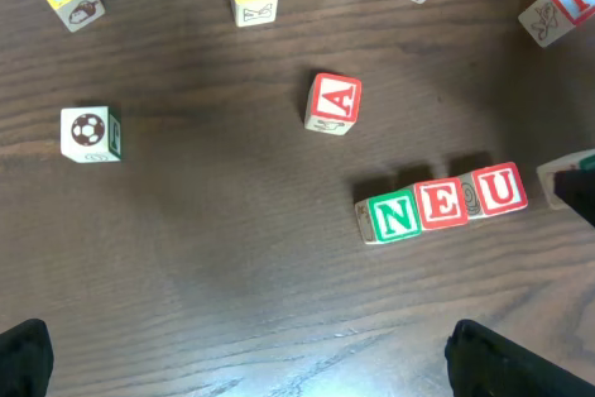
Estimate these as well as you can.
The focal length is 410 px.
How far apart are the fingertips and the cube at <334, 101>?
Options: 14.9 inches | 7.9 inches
7.9 inches
